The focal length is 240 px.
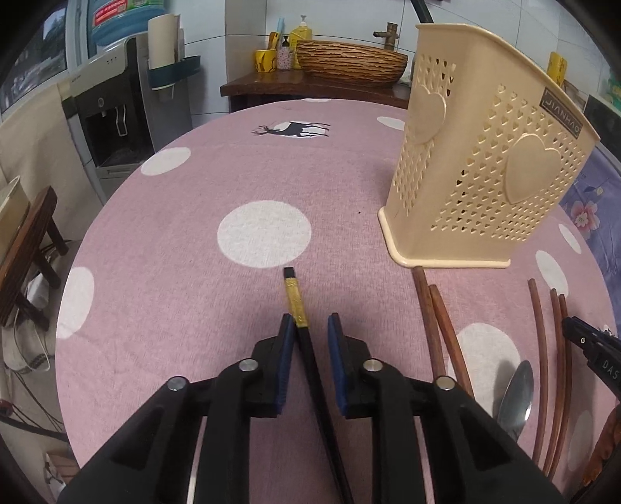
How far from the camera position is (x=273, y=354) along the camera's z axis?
8.2 cm

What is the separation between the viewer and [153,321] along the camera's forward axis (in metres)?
0.123

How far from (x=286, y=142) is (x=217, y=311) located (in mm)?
225

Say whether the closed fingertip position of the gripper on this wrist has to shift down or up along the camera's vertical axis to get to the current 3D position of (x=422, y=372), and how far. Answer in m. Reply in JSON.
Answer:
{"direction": "down", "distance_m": 0.030}

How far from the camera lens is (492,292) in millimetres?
150

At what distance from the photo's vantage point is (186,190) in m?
0.203

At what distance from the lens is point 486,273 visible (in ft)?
0.531

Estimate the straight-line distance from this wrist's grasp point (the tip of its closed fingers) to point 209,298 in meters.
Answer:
0.064

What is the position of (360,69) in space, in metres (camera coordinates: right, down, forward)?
(0.144, -0.558, 0.516)

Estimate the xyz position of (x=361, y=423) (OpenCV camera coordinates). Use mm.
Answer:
(25, 83, 98)

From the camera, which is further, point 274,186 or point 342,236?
point 274,186

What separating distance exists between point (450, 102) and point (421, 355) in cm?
13.5

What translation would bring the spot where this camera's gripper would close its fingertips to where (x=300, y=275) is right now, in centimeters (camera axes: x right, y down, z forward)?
(-0.6, -2.5, 2.1)

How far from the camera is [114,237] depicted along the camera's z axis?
16.2 centimetres

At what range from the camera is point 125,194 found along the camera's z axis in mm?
200

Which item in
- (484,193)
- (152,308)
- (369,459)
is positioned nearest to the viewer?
(369,459)

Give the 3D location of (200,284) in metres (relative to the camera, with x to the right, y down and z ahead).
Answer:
(-0.072, 0.015, 0.142)

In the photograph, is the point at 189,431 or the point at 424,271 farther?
the point at 424,271

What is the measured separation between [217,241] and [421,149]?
0.149m

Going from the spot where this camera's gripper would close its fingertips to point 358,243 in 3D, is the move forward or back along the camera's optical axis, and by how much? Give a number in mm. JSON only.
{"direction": "forward", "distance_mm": 41}

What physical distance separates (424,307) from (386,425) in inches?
4.12

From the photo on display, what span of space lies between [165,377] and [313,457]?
3.54 inches

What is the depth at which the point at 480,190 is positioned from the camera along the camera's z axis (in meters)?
0.106

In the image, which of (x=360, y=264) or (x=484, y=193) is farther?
(x=360, y=264)

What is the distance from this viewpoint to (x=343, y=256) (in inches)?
6.42

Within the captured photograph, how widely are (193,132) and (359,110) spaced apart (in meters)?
0.298

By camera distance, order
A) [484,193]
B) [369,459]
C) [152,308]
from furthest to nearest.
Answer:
[152,308]
[484,193]
[369,459]
